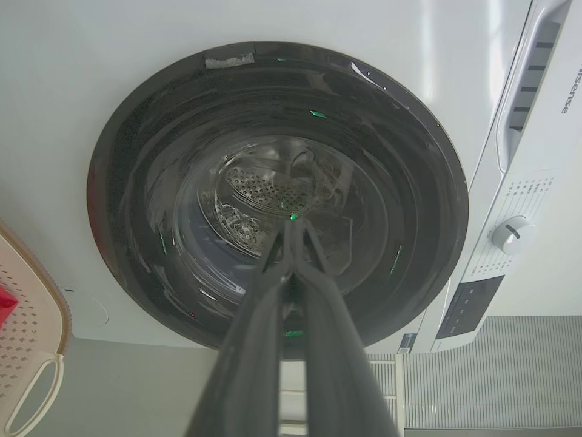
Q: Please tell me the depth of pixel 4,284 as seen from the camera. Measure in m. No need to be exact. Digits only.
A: 0.42
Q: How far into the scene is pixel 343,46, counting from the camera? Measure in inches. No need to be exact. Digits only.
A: 11
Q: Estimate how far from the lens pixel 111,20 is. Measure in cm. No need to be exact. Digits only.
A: 30
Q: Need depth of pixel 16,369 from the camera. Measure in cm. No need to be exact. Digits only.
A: 43
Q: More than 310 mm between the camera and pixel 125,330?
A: Yes.
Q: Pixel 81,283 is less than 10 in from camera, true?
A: No.
